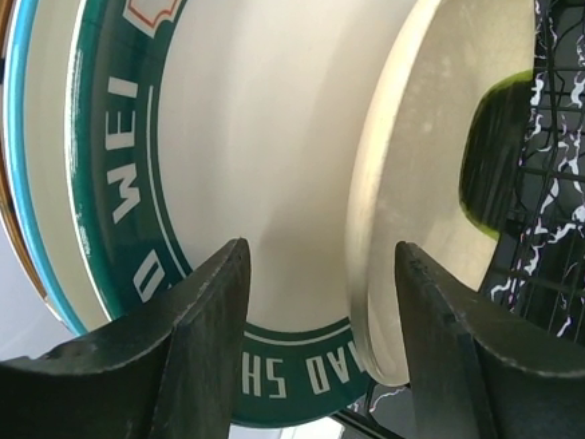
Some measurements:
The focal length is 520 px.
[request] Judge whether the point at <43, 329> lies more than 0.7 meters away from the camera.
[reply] no
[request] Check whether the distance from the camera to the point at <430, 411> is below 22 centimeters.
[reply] yes
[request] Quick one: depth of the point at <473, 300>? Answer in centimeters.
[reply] 9.6 centimeters
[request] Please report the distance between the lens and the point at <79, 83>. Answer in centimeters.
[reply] 10.4 centimeters
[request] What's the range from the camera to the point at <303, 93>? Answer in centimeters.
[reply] 16.1 centimeters
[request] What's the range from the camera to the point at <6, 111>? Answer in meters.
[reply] 0.111 meters
